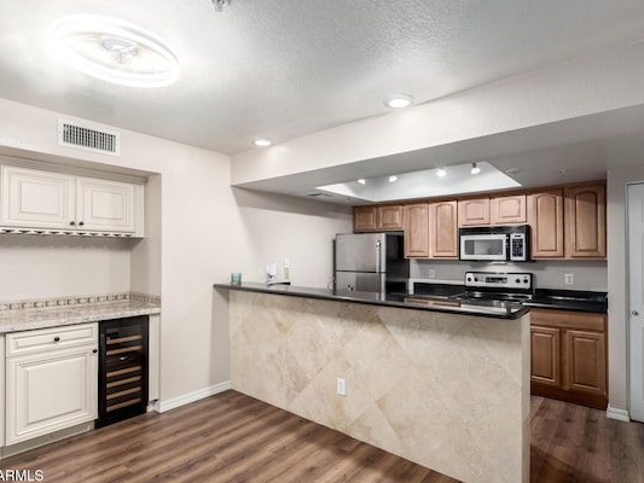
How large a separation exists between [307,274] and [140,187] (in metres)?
2.21

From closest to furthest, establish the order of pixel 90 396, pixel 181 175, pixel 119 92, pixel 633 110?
1. pixel 633 110
2. pixel 119 92
3. pixel 90 396
4. pixel 181 175

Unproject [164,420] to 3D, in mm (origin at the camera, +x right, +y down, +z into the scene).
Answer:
(-1320, 1518, 3274)

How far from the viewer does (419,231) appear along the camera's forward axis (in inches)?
194

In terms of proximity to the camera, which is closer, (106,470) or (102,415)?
(106,470)

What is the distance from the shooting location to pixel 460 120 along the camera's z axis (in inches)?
89.4

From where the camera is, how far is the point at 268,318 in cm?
355

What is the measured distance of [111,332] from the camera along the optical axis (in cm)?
320

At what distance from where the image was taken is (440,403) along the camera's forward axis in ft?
7.79

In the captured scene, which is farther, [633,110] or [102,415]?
[102,415]

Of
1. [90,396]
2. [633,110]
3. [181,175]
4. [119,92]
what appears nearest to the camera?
[633,110]

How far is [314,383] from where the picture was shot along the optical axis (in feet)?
10.3

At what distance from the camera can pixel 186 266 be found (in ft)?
12.0

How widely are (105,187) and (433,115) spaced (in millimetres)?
2863

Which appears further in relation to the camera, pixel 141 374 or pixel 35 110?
pixel 141 374

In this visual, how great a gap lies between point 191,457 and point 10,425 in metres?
1.25

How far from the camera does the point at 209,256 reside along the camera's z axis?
152 inches

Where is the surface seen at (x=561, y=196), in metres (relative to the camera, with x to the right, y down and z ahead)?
(2.50, -0.47, 3.78)

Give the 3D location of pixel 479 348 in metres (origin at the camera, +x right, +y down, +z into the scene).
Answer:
(0.95, 0.64, 2.20)

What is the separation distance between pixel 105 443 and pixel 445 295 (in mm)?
3936

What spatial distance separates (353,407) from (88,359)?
2.11 metres

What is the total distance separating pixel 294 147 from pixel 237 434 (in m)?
2.41

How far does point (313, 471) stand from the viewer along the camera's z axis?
2.45m
